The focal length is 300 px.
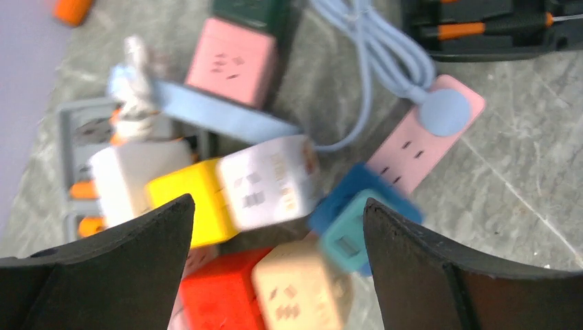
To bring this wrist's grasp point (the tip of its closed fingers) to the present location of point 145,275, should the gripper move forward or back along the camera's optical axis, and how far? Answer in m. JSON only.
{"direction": "back", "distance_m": 0.051}

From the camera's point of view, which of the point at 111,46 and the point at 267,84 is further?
the point at 111,46

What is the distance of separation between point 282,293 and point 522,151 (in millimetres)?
234

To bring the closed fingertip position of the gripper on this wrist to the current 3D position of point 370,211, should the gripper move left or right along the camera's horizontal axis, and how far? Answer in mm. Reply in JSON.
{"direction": "right", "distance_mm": 42}

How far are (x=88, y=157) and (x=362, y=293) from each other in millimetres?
357

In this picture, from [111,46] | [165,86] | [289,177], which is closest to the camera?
[289,177]

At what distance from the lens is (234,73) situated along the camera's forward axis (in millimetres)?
246

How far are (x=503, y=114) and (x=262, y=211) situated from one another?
0.223 m

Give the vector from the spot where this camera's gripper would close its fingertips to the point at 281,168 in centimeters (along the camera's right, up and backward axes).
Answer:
(0.0, 1.7, -5.1)

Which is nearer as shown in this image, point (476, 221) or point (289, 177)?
point (289, 177)

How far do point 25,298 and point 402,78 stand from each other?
254 millimetres

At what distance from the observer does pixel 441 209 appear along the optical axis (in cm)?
27.1

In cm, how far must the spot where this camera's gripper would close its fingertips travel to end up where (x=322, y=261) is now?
7.6

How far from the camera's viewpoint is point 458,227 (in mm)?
268

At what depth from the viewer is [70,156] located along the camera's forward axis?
369mm

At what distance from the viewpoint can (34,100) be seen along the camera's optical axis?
368mm

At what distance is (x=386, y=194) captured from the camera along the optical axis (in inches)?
7.97

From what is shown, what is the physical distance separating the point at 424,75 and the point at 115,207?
0.260 meters

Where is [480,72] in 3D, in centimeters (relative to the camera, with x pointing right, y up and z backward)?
(16.7, 8.3, -25.8)

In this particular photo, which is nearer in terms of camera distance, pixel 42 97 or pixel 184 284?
pixel 184 284

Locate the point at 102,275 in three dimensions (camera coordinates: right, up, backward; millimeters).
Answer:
(-48, -28, -75)

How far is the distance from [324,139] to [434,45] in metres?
0.124

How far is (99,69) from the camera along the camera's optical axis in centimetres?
35.8

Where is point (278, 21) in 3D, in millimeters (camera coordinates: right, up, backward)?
(-11, 122, -249)

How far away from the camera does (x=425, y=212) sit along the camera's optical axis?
0.899ft

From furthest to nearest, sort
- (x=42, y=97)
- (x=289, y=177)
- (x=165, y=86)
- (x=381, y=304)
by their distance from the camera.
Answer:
(x=42, y=97) > (x=165, y=86) > (x=289, y=177) > (x=381, y=304)

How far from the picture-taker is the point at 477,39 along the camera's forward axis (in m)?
0.235
